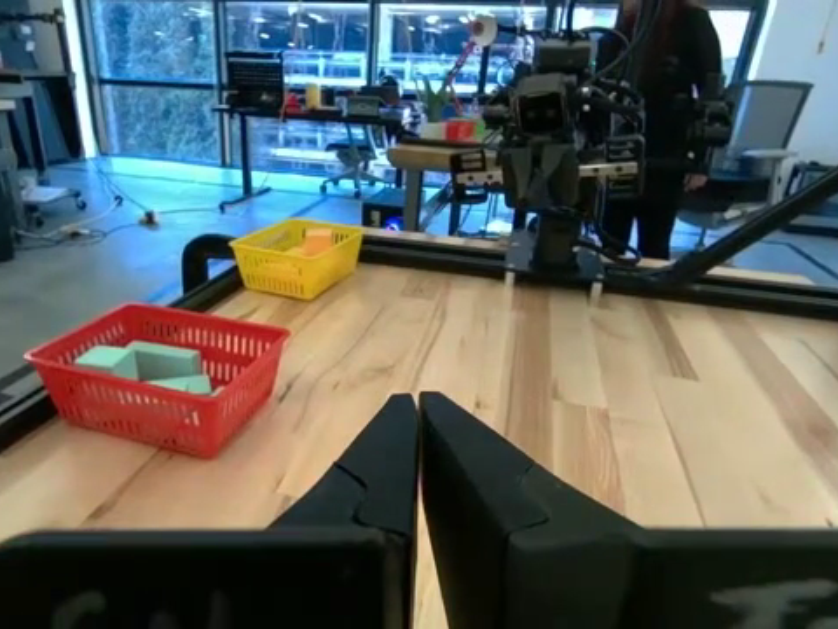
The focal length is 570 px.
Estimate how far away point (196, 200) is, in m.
4.84
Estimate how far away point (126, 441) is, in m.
0.39
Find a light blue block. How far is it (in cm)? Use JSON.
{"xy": [110, 359], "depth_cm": 40.4}
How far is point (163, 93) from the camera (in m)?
5.04
